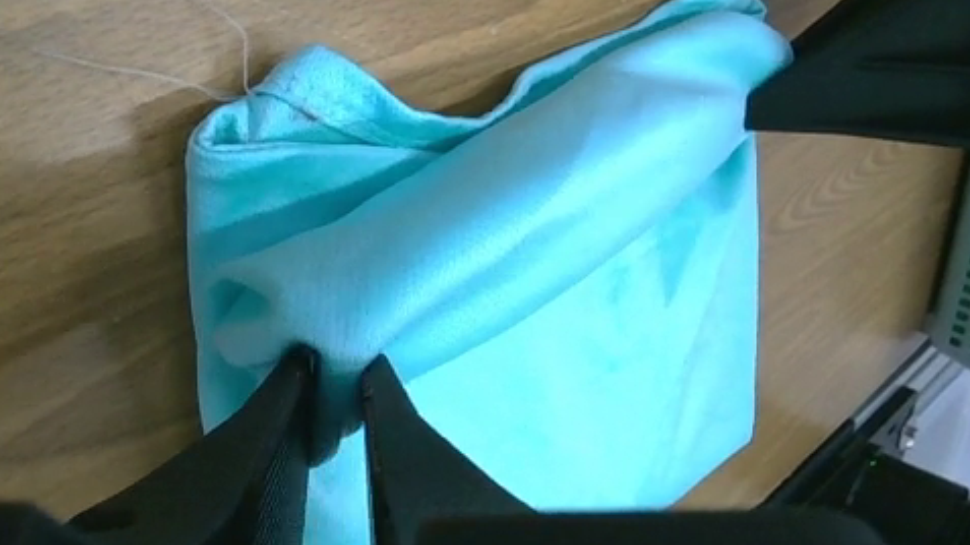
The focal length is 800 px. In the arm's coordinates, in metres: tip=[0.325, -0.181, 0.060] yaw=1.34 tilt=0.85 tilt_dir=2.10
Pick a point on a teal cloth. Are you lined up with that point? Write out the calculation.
Teal cloth: pixel (546, 257)
Spot straight below the gripper: (333, 368)
Error right in the image ~ 0.059 m
Error up in the image ~ 0.010 m
Image right, in the arm's axes = (cos(yaw), sin(yaw)) = (cos(1.34), sin(1.34)) = (0.229, 0.973)
Image up, in the arm's axes = (-sin(yaw), cos(yaw)) = (-0.973, 0.229)
Move = error right * image right + error up * image up = 0.059 * (0.229, 0.973) + 0.010 * (-0.973, 0.229) = (0.004, 0.060) m
Goal = tip + move = (0.325, -0.181) + (0.004, 0.060) = (0.329, -0.121) m
Length of the move = sqrt(0.004**2 + 0.060**2) = 0.060 m
Lined up (within 0.02 m)? 0.060 >= 0.02, so no
